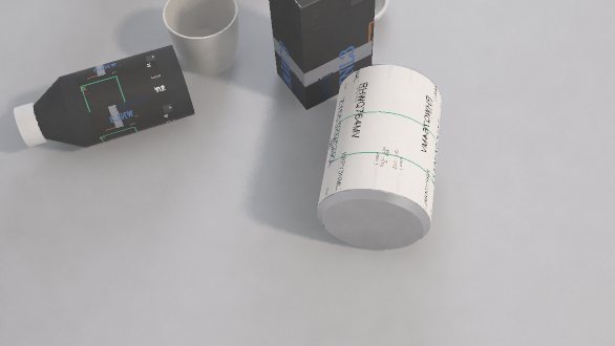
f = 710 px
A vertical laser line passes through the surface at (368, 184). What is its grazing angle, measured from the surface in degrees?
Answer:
82 deg
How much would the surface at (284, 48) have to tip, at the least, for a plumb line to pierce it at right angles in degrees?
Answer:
90 deg
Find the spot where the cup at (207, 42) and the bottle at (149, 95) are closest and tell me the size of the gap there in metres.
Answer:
0.005 m
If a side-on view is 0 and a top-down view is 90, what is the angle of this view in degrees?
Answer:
57 deg
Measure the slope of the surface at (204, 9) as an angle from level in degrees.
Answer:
83 deg
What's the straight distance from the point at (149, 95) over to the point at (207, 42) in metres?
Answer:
0.064 m
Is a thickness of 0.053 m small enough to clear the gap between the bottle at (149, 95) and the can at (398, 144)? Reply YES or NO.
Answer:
YES
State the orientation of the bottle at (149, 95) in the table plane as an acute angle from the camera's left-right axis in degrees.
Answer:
20 deg
